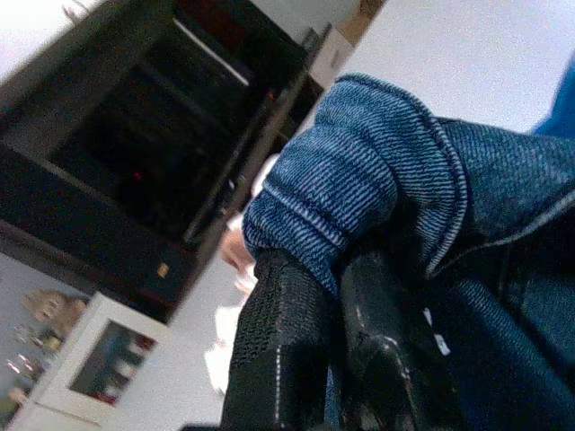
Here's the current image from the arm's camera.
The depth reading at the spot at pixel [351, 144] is 76 mm.
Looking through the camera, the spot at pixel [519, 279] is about 100 mm away.
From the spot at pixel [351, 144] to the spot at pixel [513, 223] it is 39 mm.
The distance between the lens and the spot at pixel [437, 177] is 77 mm.
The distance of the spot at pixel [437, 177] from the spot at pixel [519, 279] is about 47 mm.
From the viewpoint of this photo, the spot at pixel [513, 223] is 79 mm away.
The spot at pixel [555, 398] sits 92 mm from the camera.
